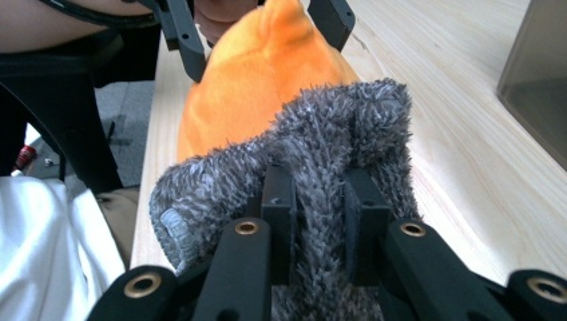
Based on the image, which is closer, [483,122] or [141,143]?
[483,122]

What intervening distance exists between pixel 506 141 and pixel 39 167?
5.014 feet

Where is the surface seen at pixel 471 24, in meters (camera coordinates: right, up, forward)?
(0.249, 0.179, 0.381)

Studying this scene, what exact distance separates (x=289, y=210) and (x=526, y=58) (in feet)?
0.903

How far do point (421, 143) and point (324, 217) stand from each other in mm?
204

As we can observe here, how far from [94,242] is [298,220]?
0.948ft

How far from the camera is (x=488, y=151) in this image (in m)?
0.236

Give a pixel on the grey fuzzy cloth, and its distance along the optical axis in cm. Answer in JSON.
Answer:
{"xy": [321, 146], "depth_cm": 8.2}

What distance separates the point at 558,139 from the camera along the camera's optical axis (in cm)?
21.9

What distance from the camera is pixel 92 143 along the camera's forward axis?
43.9 centimetres

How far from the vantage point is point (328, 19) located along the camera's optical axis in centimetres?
16.6

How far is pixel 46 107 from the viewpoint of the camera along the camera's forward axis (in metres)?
0.377

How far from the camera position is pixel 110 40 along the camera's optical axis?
0.341 m

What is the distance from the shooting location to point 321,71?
132 mm

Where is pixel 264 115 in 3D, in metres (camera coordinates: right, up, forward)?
(-0.009, 0.021, 0.135)

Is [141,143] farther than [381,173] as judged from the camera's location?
Yes

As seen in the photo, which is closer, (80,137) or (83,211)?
(83,211)

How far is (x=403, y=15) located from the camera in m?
0.418
